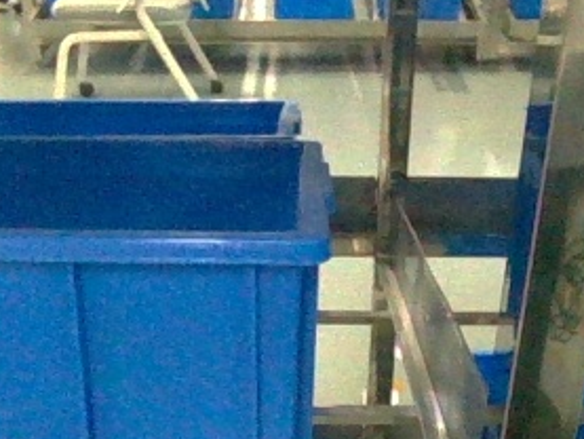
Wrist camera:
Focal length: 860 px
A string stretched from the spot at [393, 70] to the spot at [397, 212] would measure 18 cm.
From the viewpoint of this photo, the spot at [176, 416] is 49 cm away.
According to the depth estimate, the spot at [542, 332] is 38 cm from the camera.
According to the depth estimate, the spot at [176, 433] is 49 cm from the camera.
